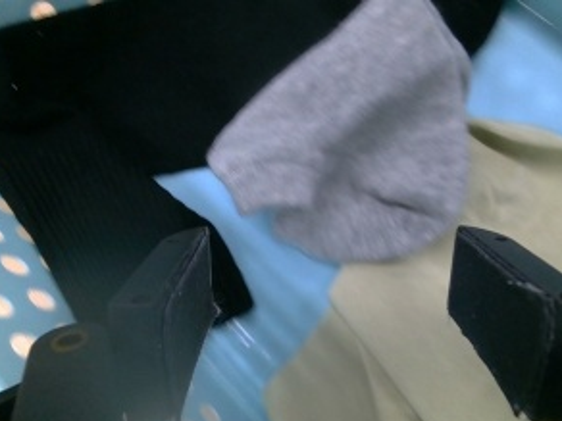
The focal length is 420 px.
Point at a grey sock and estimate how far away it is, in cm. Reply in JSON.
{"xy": [337, 150], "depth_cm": 13.8}
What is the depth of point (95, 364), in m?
0.061
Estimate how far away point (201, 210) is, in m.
0.176
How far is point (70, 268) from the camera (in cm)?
14.2
